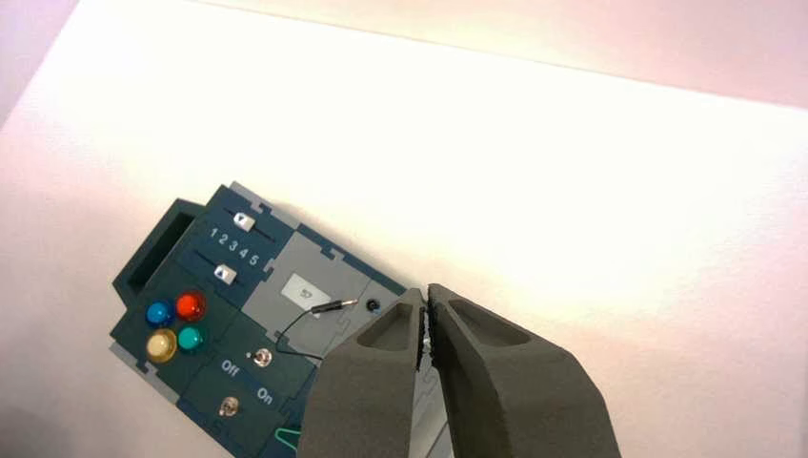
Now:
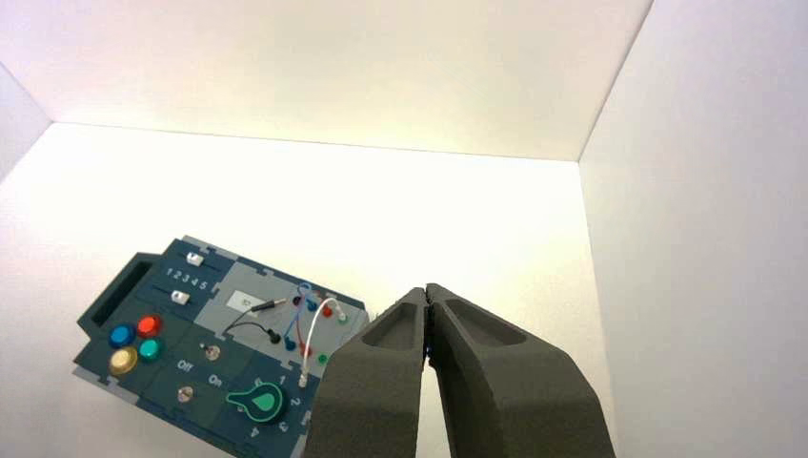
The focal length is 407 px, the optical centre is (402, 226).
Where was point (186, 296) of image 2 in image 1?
[232, 274]
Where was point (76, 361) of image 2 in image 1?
[113, 334]
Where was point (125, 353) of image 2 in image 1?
[163, 338]
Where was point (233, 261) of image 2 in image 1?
[293, 231]
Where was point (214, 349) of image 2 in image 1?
[265, 354]
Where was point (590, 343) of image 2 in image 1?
[782, 419]
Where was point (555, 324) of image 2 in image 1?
[728, 378]
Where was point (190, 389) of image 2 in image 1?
[234, 401]
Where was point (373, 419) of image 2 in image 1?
on the gripper
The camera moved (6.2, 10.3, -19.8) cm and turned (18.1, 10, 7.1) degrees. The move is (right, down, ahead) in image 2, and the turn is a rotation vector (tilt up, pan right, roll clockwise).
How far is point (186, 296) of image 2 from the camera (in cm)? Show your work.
In image 1: (232, 274)
Lens distortion: small
Without the rotation = (232, 274) rotated by (-18.1, -10, -7.1) degrees = (134, 459)
Shift in y = 459 - 296 = 163 px
Pixels from centre = 459 - 226 = 233 px
Depth = (focal length * move down - pixels from centre * move ahead) / shift = (407 * 10.3 - 233 * (-19.8)) / 163 = (4192.1 - (-4613.4)) / 163 = 8805.5 / 163 = 54.0 cm
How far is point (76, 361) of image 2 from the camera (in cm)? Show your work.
In image 1: (113, 334)
Lens distortion: small
Without the rotation = (113, 334) rotated by (-18.1, -10, -7.1) degrees = (-52, 584)
Shift in y = 584 - 361 = 223 px
Pixels from centre = 584 - 226 = 358 px
Depth = (focal length * move down - pixels from centre * move ahead) / shift = (407 * 10.3 - 358 * (-19.8)) / 223 = (4192.1 - (-7088.4)) / 223 = 11280.5 / 223 = 50.6 cm
